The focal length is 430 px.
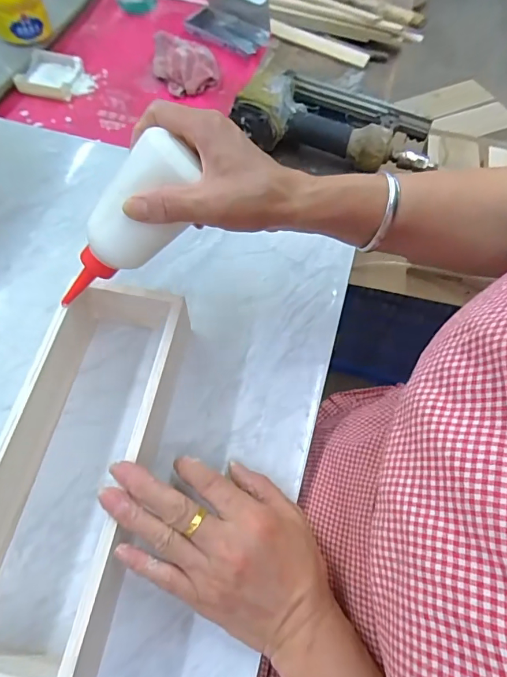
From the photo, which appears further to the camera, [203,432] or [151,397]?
[203,432]

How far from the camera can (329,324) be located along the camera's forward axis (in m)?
0.428

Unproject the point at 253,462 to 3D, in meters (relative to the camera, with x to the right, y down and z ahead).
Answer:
(0.000, 0.105, 0.361)

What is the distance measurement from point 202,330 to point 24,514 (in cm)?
21.3

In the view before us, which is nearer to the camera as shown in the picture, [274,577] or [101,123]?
[274,577]

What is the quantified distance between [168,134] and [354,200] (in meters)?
0.138

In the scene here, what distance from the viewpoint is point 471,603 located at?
15.0 cm

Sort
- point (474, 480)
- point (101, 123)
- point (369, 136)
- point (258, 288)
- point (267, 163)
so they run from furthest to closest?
point (101, 123), point (369, 136), point (258, 288), point (267, 163), point (474, 480)

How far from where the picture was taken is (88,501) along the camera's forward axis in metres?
0.345

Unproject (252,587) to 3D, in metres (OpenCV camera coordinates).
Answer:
(0.000, 0.160, 0.272)

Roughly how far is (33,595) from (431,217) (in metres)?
0.406

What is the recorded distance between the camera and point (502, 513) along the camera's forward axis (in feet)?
0.504

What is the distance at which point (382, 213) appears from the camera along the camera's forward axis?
31.9cm

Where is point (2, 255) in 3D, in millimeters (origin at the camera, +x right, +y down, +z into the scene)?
(-264, -87, 460)

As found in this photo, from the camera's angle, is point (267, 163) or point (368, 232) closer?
point (267, 163)

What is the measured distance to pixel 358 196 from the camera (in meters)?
0.313

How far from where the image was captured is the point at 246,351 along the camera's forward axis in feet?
1.338

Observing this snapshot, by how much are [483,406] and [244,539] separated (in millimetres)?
174

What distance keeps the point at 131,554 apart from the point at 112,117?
0.562 m

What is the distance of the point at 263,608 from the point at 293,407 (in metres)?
0.162

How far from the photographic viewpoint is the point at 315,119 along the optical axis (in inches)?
20.73

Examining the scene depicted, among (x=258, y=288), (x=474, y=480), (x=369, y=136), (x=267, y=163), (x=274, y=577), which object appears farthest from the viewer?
(x=369, y=136)

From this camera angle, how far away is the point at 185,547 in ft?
0.904
